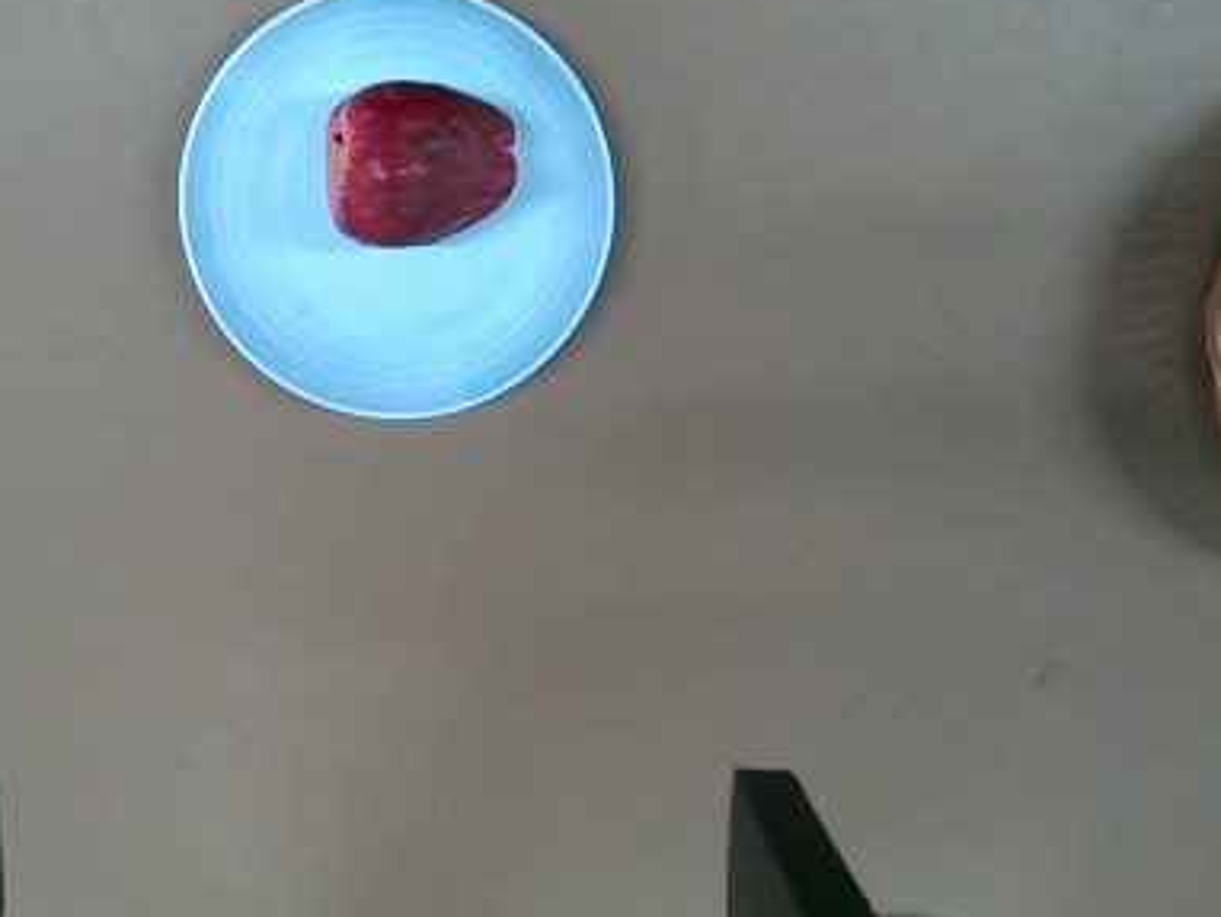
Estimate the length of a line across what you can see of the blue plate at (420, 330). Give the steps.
Actual size ≈ 19.8 cm
Opposite edges: (180, 199), (612, 199)
Size in pixels = 612 - 180 = 432 px
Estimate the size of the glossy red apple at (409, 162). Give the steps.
Actual size ≈ 8.2 cm
Opposite edges: (327, 162), (516, 162)
Size in pixels = 516 - 327 = 189 px
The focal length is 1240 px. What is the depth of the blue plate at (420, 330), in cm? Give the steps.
Depth = focal length × actual size / size in pixels = 1240 × 19.8 / 432 = 56.8 cm
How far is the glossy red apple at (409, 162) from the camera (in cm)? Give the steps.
Depth = focal length × actual size / size in pixels = 1240 × 8.2 / 189 = 53.8 cm
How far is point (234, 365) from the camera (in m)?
0.61
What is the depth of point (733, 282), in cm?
59.6
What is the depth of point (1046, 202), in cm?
58.6
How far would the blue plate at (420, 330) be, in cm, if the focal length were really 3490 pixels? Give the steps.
Depth = focal length × actual size / size in pixels = 3490 × 19.8 / 432 = 160.0 cm
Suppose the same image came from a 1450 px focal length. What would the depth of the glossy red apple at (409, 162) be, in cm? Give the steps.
Depth = focal length × actual size / size in pixels = 1450 × 8.2 / 189 = 62.9 cm
